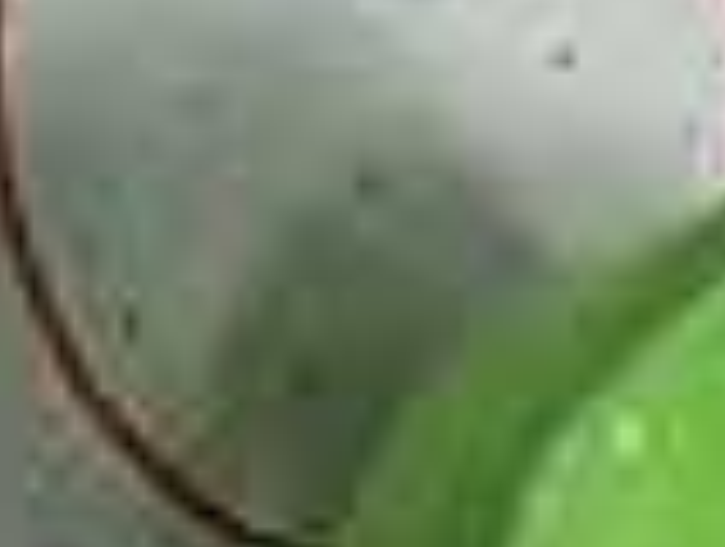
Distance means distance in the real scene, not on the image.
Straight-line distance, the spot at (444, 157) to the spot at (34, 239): 6 cm.
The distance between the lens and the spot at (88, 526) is 14 cm.
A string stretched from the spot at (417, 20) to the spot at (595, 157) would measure 4 cm.
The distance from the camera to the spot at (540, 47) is 18 cm.
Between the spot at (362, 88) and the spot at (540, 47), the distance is 3 cm.
